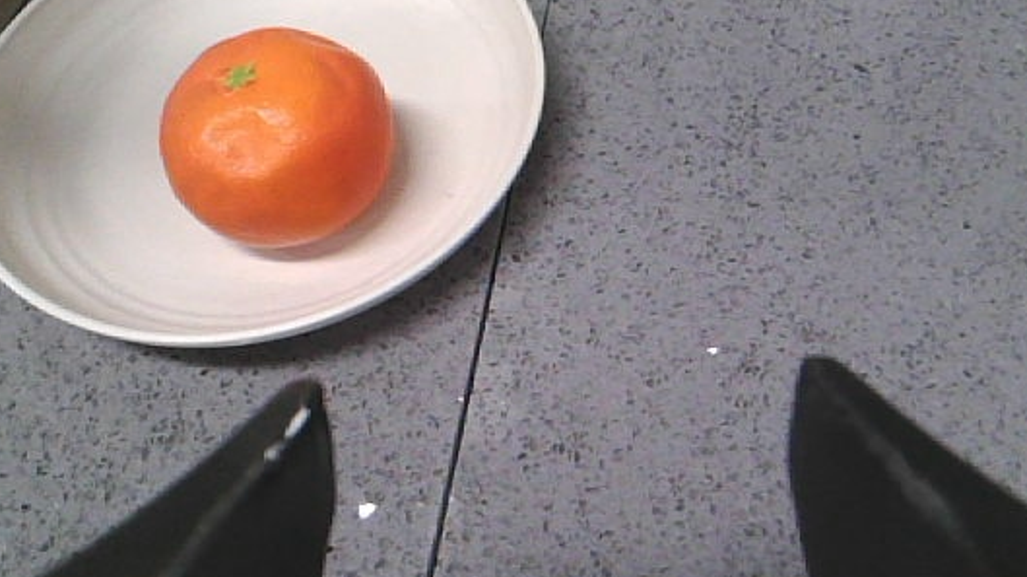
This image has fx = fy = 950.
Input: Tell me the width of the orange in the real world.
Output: 7.0 centimetres
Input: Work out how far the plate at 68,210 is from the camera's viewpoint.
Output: 33.1 centimetres
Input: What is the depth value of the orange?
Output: 28.4 centimetres
